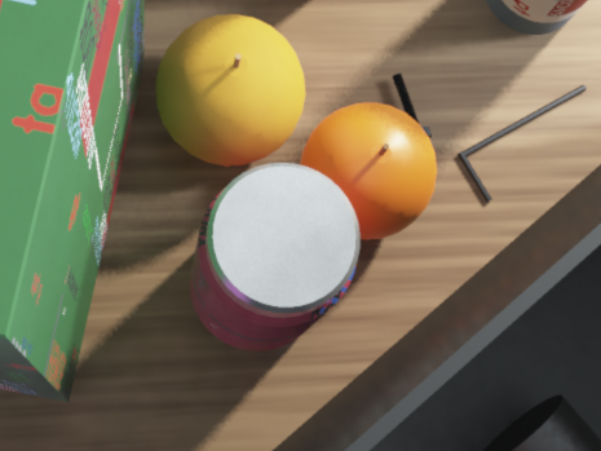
At what distance from the camera does the hex key seen at (507,131) appear?
It's roughly 0.543 m from the lens.
Of the jar seen at (273,256) and the spot at pixel (347,313), which has the smaller depth?
The jar seen at (273,256) is nearer.
Is the spot at pixel (203,403) out past 0.2 m from the camera? Yes or no?
Yes
how far away is the spot at pixel (367,213) from the camera in this shot
It's roughly 0.477 m from the lens.
Now find how far the hex key seen at (507,131) is from the jar seen at (273,256).
roughly 0.187 m
Am I right that the spot at pixel (551,171) is closer to the camera than the spot at pixel (85,248), or not? Yes or no?
No
